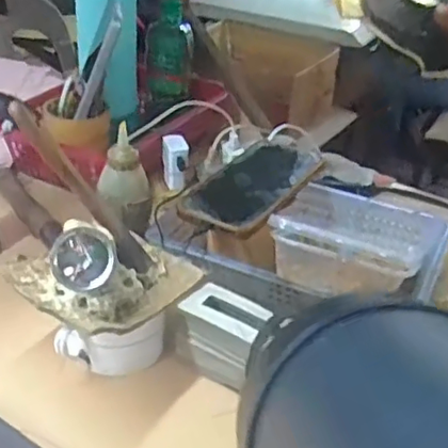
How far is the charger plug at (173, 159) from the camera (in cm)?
71.9
